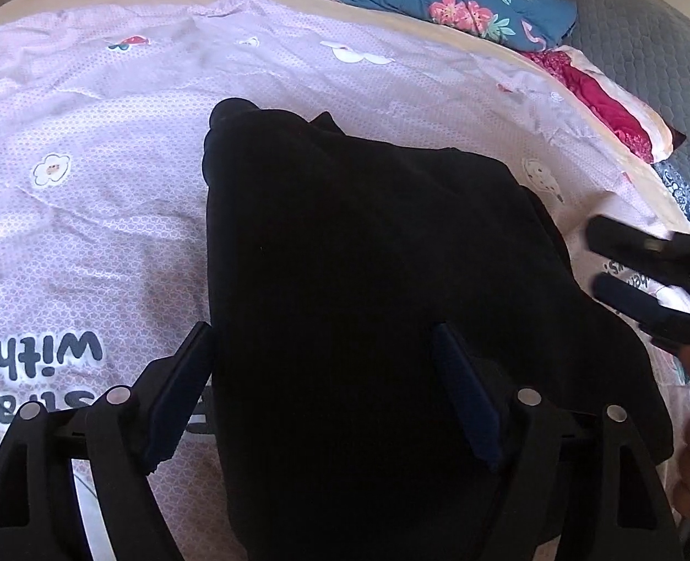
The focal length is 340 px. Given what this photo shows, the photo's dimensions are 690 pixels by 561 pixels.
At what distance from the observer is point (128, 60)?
0.233 metres

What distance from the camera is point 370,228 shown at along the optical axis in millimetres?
146

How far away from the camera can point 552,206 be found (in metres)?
0.271

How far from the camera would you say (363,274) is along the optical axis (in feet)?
0.439

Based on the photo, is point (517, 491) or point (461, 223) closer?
point (517, 491)

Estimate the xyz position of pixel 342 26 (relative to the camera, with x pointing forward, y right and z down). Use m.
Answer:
(0.365, 0.002, -0.339)

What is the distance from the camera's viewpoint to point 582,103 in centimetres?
71.0

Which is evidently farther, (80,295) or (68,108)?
(68,108)

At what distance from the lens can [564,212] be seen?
277 mm

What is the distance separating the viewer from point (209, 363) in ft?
0.349

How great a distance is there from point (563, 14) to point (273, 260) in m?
1.468

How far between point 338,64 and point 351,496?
37.8 centimetres

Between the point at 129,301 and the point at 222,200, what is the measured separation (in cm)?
7.1

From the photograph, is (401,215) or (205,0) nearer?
(401,215)

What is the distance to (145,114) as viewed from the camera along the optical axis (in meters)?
0.202

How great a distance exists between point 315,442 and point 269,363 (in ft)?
0.102

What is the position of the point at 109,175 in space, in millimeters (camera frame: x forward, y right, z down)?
(175, -153, -65)
